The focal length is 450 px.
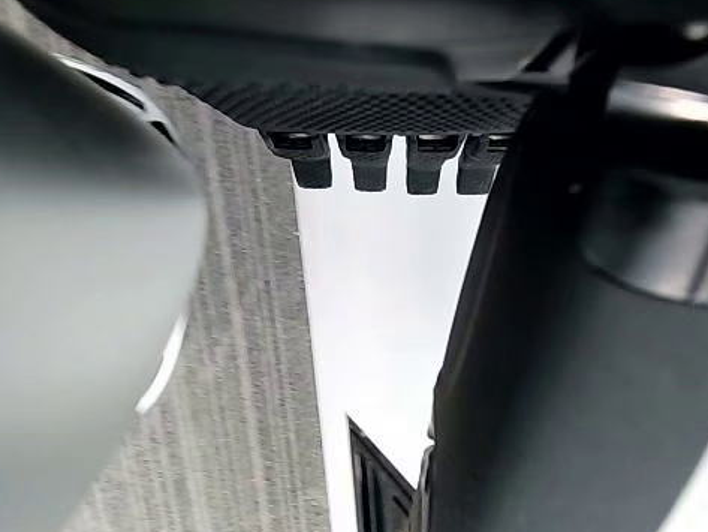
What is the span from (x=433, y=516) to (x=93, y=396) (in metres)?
0.116

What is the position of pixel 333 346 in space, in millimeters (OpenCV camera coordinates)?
(-25, 106, 588)

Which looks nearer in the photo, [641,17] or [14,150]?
[641,17]

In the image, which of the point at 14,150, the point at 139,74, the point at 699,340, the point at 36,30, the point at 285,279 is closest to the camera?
the point at 699,340

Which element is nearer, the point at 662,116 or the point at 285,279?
the point at 662,116

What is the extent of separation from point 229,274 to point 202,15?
1.894ft

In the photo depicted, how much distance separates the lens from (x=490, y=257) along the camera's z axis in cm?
5.0

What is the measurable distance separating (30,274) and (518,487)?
0.402 feet

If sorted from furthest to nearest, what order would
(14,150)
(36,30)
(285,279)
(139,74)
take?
1. (285,279)
2. (36,30)
3. (14,150)
4. (139,74)

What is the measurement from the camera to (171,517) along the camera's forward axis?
632 millimetres

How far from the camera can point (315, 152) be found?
0.393 ft

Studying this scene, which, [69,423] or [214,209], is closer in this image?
[69,423]

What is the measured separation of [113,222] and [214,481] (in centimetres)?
61.1

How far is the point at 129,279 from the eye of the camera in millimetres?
143

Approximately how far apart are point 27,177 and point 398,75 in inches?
4.13

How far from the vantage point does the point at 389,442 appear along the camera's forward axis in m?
0.461

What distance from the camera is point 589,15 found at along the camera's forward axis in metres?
0.044

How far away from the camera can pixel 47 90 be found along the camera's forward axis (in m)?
0.126

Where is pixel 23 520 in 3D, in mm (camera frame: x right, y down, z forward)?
(-92, 71, 135)

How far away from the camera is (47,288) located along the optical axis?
123mm

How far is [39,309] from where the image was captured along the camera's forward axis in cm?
12.2

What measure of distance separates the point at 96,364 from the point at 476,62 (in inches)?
5.27

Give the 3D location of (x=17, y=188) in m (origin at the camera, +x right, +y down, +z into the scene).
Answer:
(-0.080, -0.019, 0.117)
